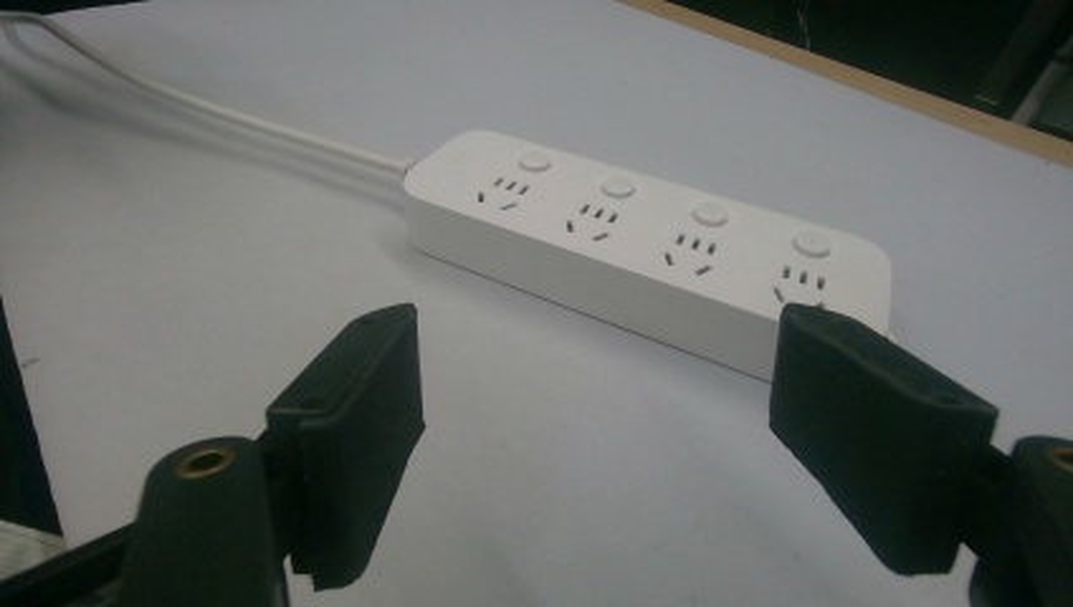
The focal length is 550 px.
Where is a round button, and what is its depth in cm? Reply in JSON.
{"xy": [811, 244], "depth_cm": 21.7}
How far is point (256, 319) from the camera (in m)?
0.221
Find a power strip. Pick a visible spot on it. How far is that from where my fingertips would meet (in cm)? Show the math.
Where the fingertips would meet: at (579, 335), depth ≈ 11.2 cm
Power strip: at (684, 264), depth ≈ 20.8 cm
Forward = object depth − fingertip depth = 20.8 − 11.2 = 9.6 cm
Right of the fingertips ≈ 4.7 cm
Down from the fingertips ≈ -2.1 cm
Total distance = √(forward² + right² + down²) = √(9.6² + 4.7² + (-2.1)²) = 10.9 cm
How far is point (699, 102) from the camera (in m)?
0.380
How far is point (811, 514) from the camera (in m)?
0.172
